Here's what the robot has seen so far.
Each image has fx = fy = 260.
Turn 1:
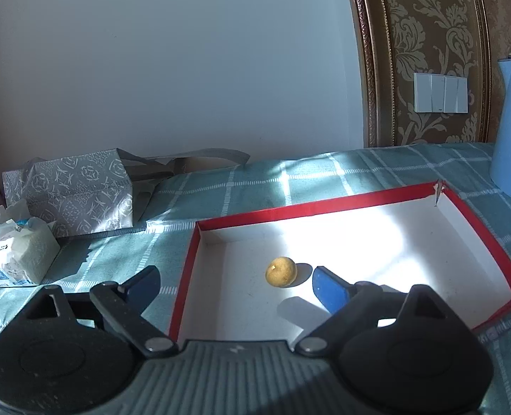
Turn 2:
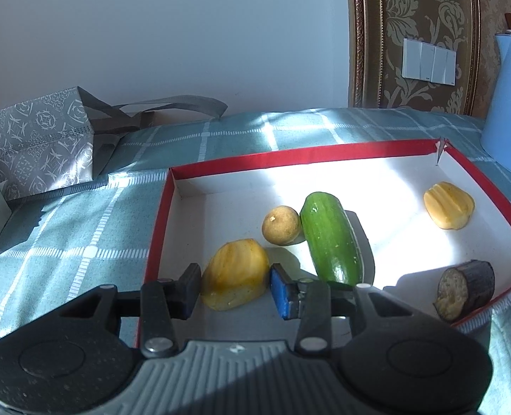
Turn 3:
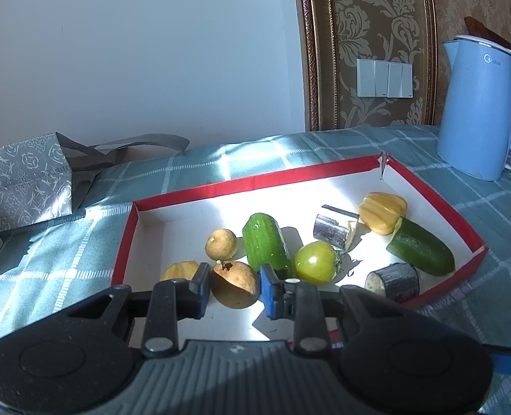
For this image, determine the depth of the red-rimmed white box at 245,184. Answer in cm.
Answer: about 29.0 cm
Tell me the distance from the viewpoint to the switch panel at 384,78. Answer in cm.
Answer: about 50.8 cm
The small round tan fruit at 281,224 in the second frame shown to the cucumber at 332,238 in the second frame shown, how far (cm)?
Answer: about 3.8 cm
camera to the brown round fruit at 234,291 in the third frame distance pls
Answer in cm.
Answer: about 13.4 cm
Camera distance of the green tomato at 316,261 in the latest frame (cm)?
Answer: about 18.4 cm
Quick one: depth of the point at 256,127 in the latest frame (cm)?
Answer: about 61.2 cm
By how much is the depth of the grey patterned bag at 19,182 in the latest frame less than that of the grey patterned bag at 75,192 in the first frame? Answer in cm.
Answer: 7.1 cm
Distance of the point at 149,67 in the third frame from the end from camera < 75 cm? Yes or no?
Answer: yes
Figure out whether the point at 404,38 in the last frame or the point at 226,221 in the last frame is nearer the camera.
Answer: the point at 226,221 in the last frame
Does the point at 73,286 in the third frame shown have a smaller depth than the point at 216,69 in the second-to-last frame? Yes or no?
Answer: yes
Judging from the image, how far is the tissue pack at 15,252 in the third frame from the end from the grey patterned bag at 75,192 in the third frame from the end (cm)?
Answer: about 13.9 cm
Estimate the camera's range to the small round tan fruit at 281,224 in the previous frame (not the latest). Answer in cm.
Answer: about 18.1 cm
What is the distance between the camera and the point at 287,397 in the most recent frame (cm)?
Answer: about 4.3 cm
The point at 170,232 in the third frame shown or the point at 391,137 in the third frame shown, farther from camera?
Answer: the point at 391,137 in the third frame shown
